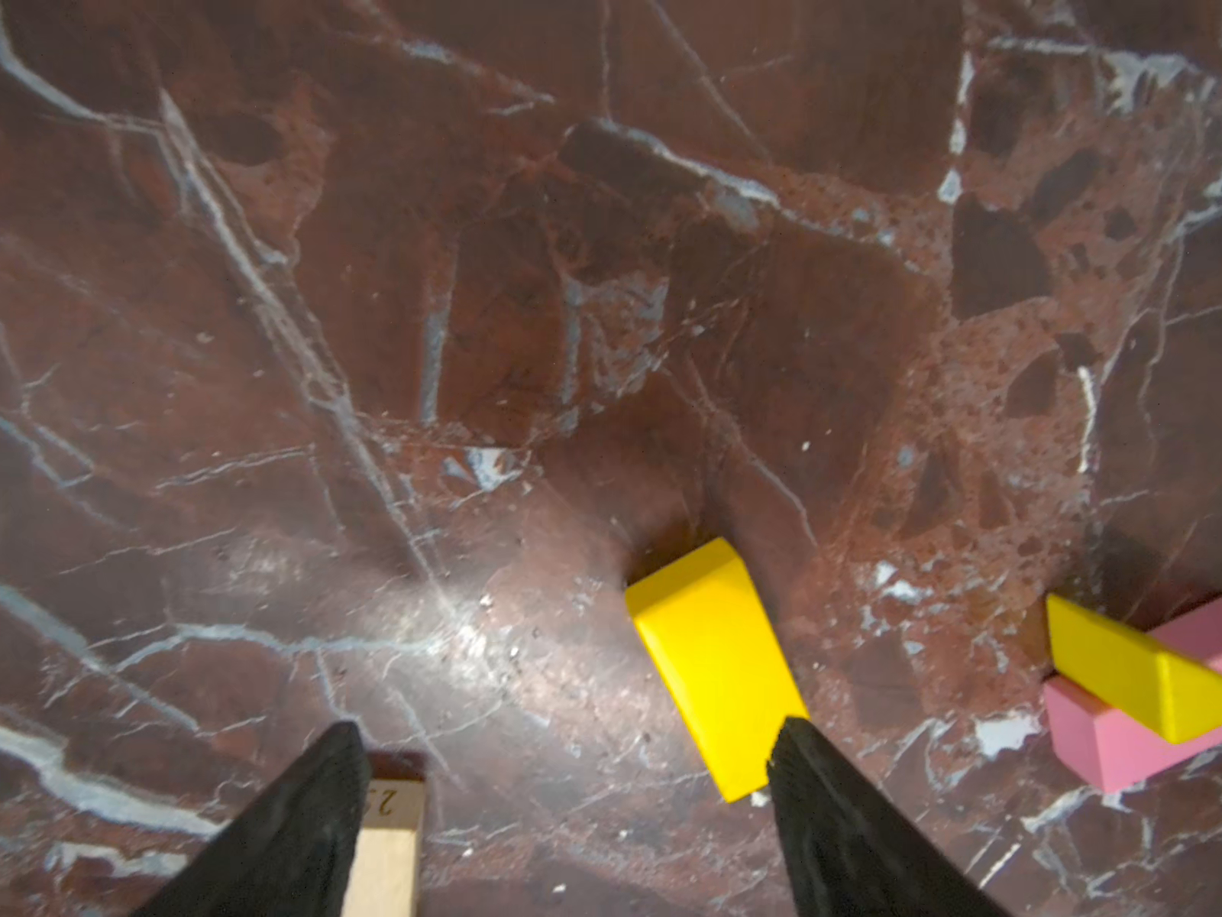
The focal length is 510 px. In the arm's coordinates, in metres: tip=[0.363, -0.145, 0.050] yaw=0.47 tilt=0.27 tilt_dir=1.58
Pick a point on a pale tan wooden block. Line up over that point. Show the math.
Pale tan wooden block: at (386, 861)
Going straight down, the gripper lands at: (552, 627)
Gap right in the image: about -0.043 m
Gap up in the image: about -0.050 m
Image right, in the arm's axes = (cos(yaw), sin(yaw)) = (cos(0.47), sin(0.47)) = (0.892, 0.453)
Image up, in the arm's axes = (-sin(yaw), cos(yaw)) = (-0.453, 0.892)
Move = gap right * image right + gap up * image up = -0.043 * (0.892, 0.453) + (-0.050) * (-0.453, 0.892) = (-0.016, -0.064) m
Goal = tip + move = (0.363, -0.145) + (-0.016, -0.064) = (0.347, -0.209) m
Distance to move = sqrt((-0.016)^2 + (-0.064)^2) = 0.066 m
Lined up before moving (within 0.02 m)? 0.066 >= 0.02, so no
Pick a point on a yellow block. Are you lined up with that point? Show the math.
Yellow block: at (696, 609)
Going straight down, the gripper lands at: (552, 627)
Gap right in the image: about 0.032 m
Gap up in the image: about 0.011 m
Image right, in the arm's axes = (cos(yaw), sin(yaw)) = (cos(0.47), sin(0.47)) = (0.892, 0.453)
Image up, in the arm's axes = (-sin(yaw), cos(yaw)) = (-0.453, 0.892)
Move = gap right * image right + gap up * image up = 0.032 * (0.892, 0.453) + 0.011 * (-0.453, 0.892) = (0.024, 0.024) m
Goal = tip + move = (0.363, -0.145) + (0.024, 0.024) = (0.387, -0.121) m
Distance to move = sqrt(0.024^2 + 0.024^2) = 0.034 m
Lined up (within 0.02 m)? 0.034 >= 0.02, so no
